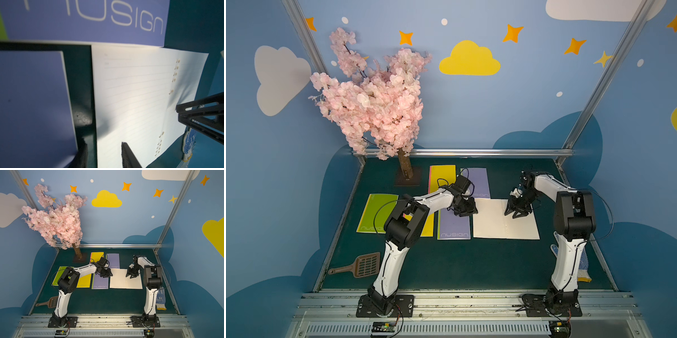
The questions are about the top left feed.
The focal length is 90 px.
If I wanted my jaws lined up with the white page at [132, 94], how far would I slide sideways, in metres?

0.032 metres to the right to line up with the white page at [132, 94].

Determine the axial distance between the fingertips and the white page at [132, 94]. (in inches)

About 1.3 inches.

